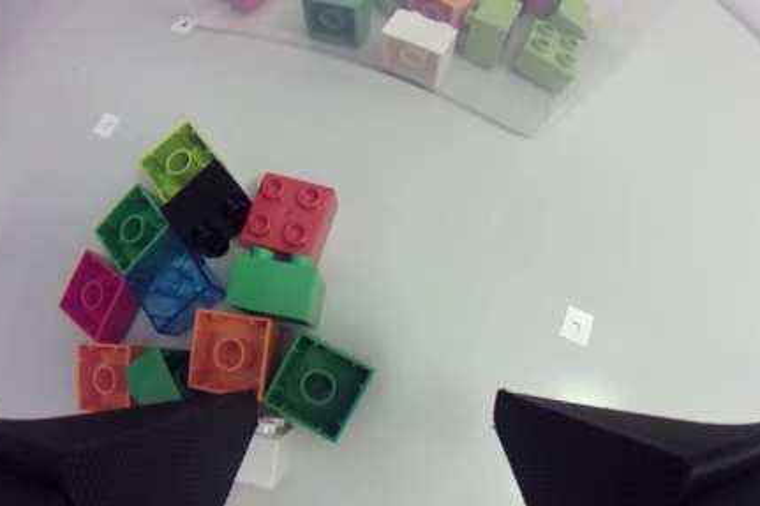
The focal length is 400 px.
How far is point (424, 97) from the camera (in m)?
0.188
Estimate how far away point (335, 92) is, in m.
0.187
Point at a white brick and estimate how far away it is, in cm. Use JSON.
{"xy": [261, 462], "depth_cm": 13.0}
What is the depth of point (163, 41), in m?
0.193
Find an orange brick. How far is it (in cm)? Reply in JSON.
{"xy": [230, 349], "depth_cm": 15.0}
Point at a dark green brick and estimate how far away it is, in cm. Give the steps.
Pixel: (320, 383)
Edges: (280, 366), (354, 406)
Apparent span = √((354 − 280)² + (406 − 366)²) = 84 px
Actual span ≈ 3.2 cm
Distance from the camera = focal length × actual span ÷ apparent span = 400 × 3.2 ÷ 84 = 15.2 cm
